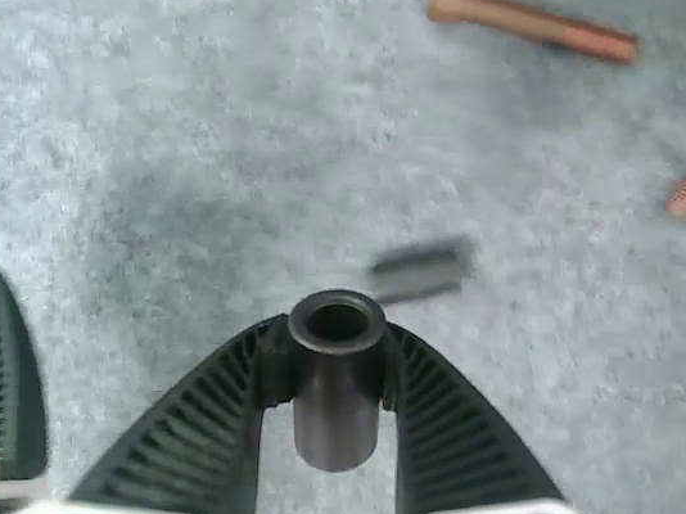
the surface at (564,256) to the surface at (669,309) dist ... 47mm.
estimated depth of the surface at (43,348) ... 267mm.
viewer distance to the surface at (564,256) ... 226mm.
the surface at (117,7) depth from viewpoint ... 222mm.
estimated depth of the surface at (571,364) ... 238mm.
